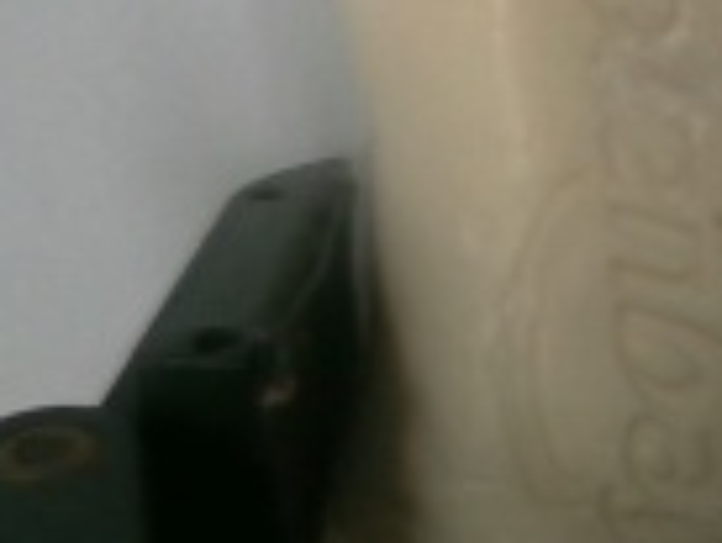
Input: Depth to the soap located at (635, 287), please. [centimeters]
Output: Looks like 7.1 cm.
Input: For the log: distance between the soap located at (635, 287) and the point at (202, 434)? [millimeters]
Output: I'd say 27 mm.
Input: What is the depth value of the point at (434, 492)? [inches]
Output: The camera is 3.0 in from the point at (434, 492).
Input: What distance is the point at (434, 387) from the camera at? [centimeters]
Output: Somewhere near 7.5 cm.
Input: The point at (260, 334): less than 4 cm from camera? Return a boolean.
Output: False
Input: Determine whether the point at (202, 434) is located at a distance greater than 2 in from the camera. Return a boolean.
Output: True
